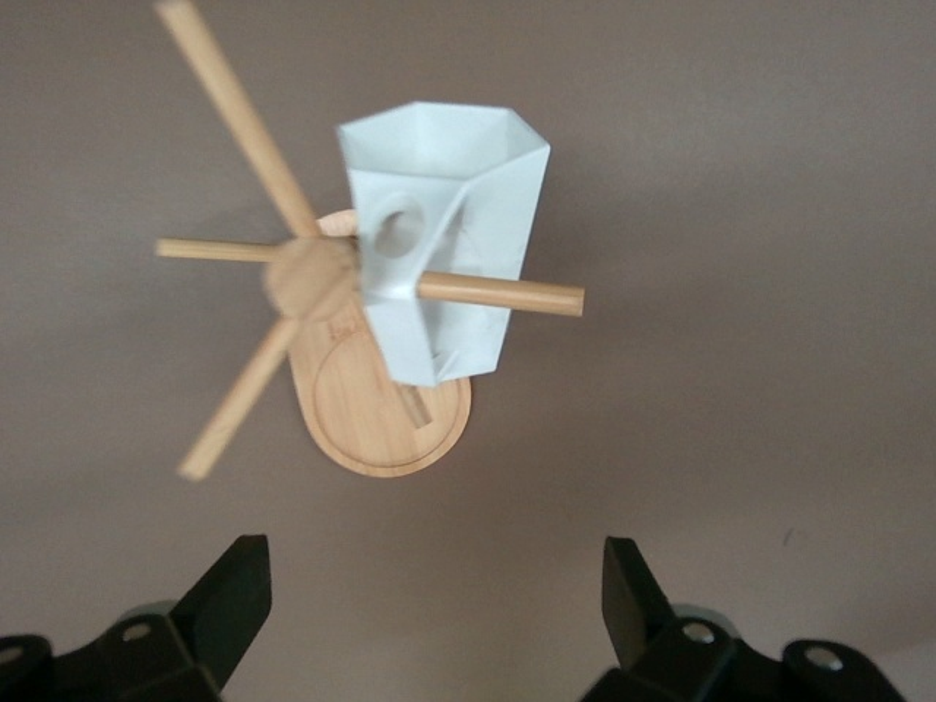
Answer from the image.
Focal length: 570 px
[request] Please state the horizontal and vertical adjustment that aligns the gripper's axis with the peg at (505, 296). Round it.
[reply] right 2 cm and up 8 cm
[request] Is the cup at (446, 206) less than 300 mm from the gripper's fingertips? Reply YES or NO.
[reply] YES
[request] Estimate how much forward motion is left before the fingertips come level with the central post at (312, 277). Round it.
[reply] 1 cm
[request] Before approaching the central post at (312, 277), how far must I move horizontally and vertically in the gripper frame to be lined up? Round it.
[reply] left 4 cm and up 9 cm
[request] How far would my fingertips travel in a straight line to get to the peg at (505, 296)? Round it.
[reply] 9 cm
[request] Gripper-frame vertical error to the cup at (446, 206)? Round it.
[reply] up 11 cm
